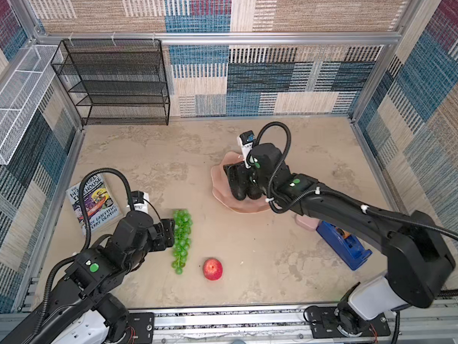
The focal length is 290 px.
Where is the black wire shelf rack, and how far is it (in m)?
(110, 82), 1.129 m
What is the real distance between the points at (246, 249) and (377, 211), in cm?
46.6
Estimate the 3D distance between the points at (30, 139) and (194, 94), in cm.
61.0
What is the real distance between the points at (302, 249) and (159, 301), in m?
0.444
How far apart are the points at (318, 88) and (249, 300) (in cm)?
83.0
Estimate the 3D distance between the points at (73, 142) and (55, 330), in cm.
87.6
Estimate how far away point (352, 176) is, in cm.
104.8
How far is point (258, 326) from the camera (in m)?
0.767
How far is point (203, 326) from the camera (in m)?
0.765
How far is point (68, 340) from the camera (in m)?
0.571
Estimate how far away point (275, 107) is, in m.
1.252
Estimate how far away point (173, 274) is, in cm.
83.5
